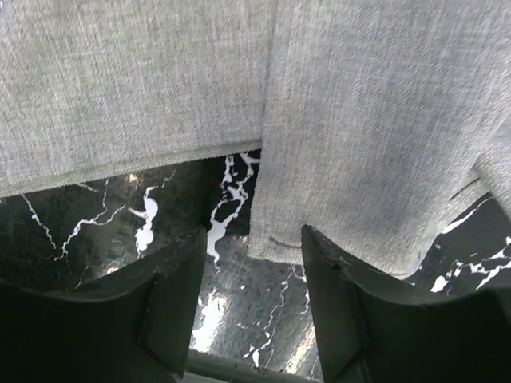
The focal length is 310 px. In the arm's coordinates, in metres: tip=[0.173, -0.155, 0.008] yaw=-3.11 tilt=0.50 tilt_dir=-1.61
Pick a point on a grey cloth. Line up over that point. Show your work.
Grey cloth: pixel (387, 103)
Going straight down, the gripper lands at: (252, 231)
Offset right in the image ≈ 0.057 m
Offset up in the image ≈ 0.061 m
Image right, in the arm's axes = (cos(yaw), sin(yaw)) = (cos(-3.11), sin(-3.11)) = (-1.000, -0.032)
Image up, in the arm's axes = (-sin(yaw), cos(yaw)) = (0.032, -1.000)
Move = offset right × image right + offset up × image up = 0.057 × (-1.000, -0.032) + 0.061 × (0.032, -1.000) = (-0.055, -0.063) m
Goal = tip + move = (0.173, -0.155) + (-0.055, -0.063) = (0.118, -0.218) m
Distance to move = √((-0.055)² + (-0.063)²) = 0.084 m
Lined up to begin with (within 0.02 m)? 0.084 ≥ 0.02, so no
